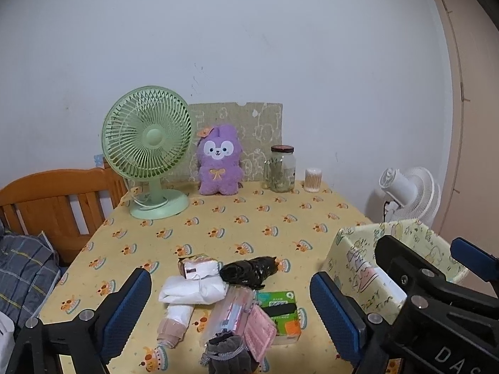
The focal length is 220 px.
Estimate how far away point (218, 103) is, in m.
0.646
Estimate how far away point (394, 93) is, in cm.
62.1
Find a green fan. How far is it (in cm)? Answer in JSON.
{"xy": [147, 129], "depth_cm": 40.0}
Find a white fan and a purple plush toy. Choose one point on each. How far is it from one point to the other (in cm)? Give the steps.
White fan: pixel (414, 189), depth ≈ 60.6 cm
Purple plush toy: pixel (220, 149), depth ≈ 63.1 cm
Gap across the image ≈ 74.3 cm
Depth gap = 63.1 - 60.6 = 2.5 cm
Distance = √(gap across the image² + depth gap²) = √(74.3² + 2.5²) = 74.3 cm
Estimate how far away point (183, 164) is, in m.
0.727
